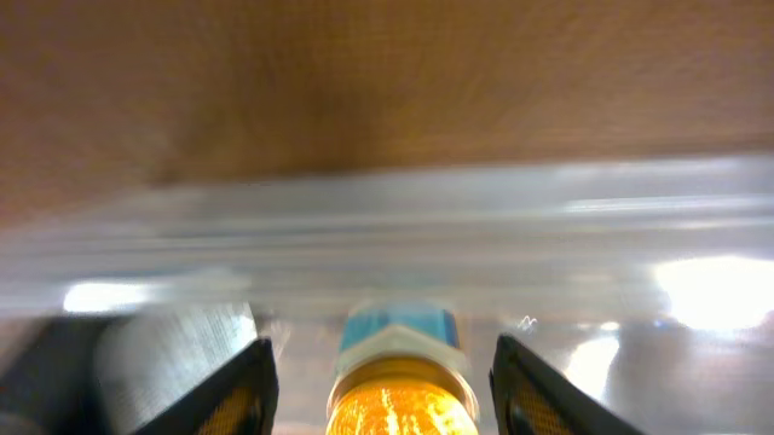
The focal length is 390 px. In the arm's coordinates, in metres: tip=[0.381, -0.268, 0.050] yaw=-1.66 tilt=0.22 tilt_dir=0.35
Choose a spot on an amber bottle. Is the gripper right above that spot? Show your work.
Amber bottle: pixel (399, 386)
Spot straight below the gripper: (399, 271)
Offset right in the picture ≈ 0.004 m
Offset up in the picture ≈ -0.009 m
Picture right, in the arm's axes = (cos(yaw), sin(yaw)) = (cos(-1.66), sin(-1.66)) = (-0.089, -0.996)
Picture up, in the arm's axes = (-sin(yaw), cos(yaw)) = (0.996, -0.089)
Move = offset right · picture right + offset up · picture up = 0.004 · (-0.089, -0.996) + (-0.009) · (0.996, -0.089) = (-0.009, -0.003) m
Goal = tip + move = (0.381, -0.268) + (-0.009, -0.003) = (0.372, -0.271) m
Length of the move = √((-0.009)² + (-0.003)²) = 0.009 m
Lined up (within 0.02 m)? 0.009 < 0.02, so yes
